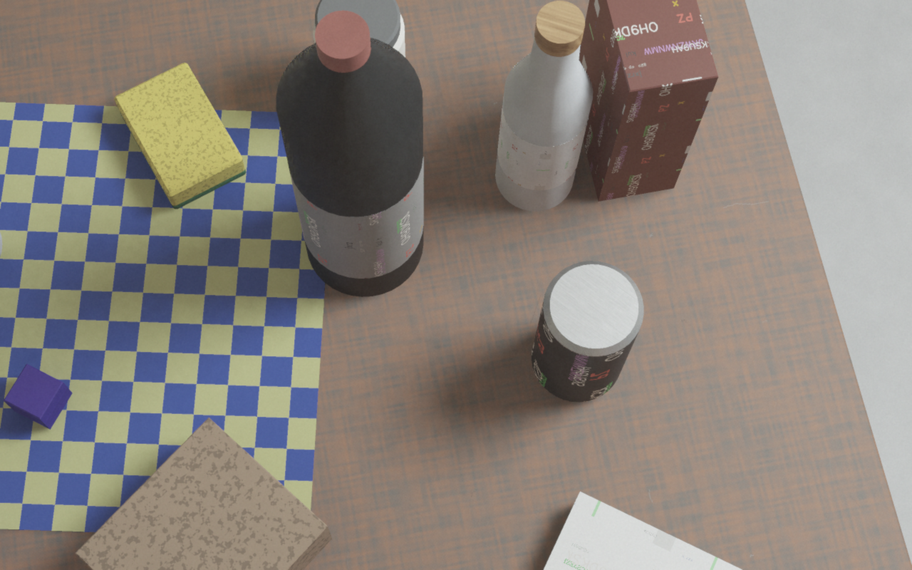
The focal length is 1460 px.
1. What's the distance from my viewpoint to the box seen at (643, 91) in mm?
941 millimetres
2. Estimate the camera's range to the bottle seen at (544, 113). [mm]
963 millimetres
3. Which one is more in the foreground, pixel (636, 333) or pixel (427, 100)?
Pixel (636, 333)
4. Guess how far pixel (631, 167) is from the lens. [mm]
1058 millimetres
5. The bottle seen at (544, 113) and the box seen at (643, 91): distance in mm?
67 millimetres
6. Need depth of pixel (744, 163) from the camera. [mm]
1122 millimetres
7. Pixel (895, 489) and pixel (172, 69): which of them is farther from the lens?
Pixel (895, 489)
